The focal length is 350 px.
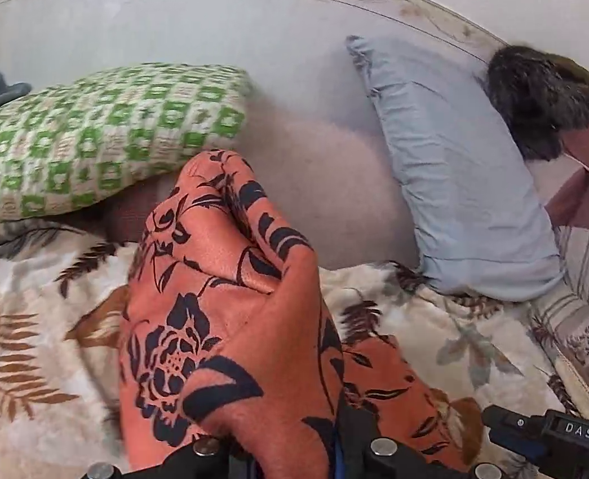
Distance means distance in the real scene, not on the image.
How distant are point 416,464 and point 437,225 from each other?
1.625ft

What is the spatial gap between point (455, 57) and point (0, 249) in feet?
3.458

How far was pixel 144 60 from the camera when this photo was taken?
2.186 feet

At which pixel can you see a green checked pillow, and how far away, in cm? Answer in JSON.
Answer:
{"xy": [88, 141], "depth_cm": 39.1}

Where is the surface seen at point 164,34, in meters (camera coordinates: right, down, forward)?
(-0.286, -0.478, 0.647)

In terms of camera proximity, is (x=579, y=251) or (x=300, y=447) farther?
(x=579, y=251)

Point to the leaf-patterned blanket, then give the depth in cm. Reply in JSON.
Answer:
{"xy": [9, 412], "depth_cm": 20.8}

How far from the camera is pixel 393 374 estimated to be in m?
0.348

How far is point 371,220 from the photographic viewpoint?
58.7 centimetres

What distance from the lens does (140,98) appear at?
1.409ft

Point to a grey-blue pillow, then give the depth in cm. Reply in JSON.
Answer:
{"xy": [455, 175], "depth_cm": 51.4}

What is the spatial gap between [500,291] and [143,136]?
0.591 meters

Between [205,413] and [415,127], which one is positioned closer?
[205,413]

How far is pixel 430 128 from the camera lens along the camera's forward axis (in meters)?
0.540

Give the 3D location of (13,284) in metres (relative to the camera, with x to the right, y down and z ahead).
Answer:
(-0.365, 0.042, 0.339)

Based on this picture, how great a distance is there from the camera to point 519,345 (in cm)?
48.2

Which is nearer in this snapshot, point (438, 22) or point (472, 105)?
point (472, 105)

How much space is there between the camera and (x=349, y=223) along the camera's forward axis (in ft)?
1.908

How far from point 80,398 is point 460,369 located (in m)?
0.461

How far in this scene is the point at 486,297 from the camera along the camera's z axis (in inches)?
21.16
